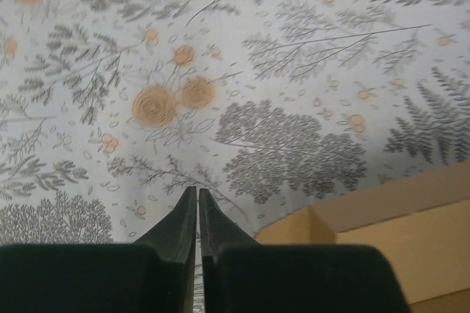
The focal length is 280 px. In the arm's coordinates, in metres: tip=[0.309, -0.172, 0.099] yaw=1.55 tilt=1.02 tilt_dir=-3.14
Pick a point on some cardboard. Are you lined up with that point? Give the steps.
Cardboard: at (412, 216)
Going straight down, the gripper lands at: (205, 197)
Error right in the picture ≈ 0.106 m
Error up in the picture ≈ -0.011 m
Picture right, in the arm's axes = (cos(yaw), sin(yaw)) = (cos(1.55), sin(1.55)) = (0.021, 1.000)
Picture up, in the arm's axes = (-sin(yaw), cos(yaw)) = (-1.000, 0.021)
Move = error right × picture right + error up × picture up = 0.106 × (0.021, 1.000) + (-0.011) × (-1.000, 0.021) = (0.013, 0.106) m
New position = tip + move = (0.309, -0.172) + (0.013, 0.106) = (0.322, -0.066) m
Length of the move = √(0.013² + 0.106²) = 0.107 m
Lined up (within 0.02 m)? 0.107 ≥ 0.02, so no
